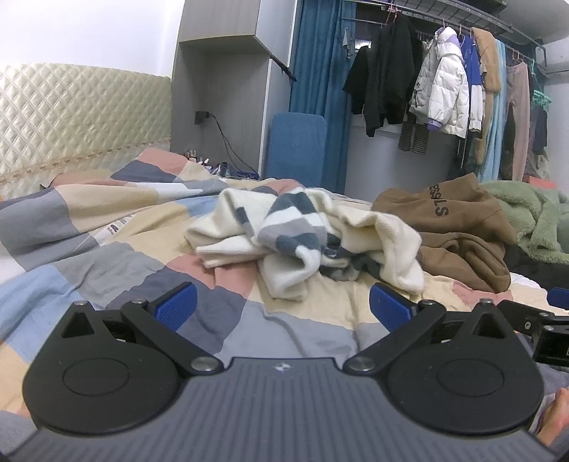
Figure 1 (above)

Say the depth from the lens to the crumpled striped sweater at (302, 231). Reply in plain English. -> The camera is 43.4 centimetres from the crumpled striped sweater at (302, 231).
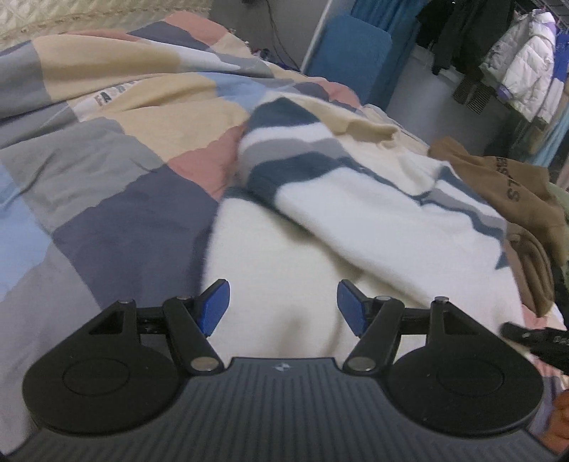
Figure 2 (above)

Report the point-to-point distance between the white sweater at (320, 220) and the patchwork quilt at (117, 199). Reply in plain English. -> That's roughly 18.7 centimetres.
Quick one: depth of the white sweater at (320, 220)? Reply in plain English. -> The white sweater at (320, 220) sits about 23.1 centimetres away.
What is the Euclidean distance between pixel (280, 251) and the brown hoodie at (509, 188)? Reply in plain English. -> It's about 58.6 centimetres.
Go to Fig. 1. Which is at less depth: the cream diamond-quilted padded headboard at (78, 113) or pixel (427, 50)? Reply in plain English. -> The cream diamond-quilted padded headboard at (78, 113), I think.
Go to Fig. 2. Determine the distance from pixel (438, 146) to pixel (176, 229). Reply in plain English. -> 81.5 centimetres or so.
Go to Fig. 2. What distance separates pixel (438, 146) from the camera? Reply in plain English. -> I'd estimate 72.3 centimetres.
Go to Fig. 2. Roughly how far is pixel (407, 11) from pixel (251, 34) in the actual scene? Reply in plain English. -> About 135.2 centimetres, straight-line.
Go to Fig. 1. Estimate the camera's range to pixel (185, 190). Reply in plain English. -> The camera is 70.2 centimetres from pixel (185, 190).
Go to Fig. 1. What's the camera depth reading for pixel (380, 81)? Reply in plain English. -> Its depth is about 137.9 centimetres.
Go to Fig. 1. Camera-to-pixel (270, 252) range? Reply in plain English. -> Maybe 45.0 centimetres.
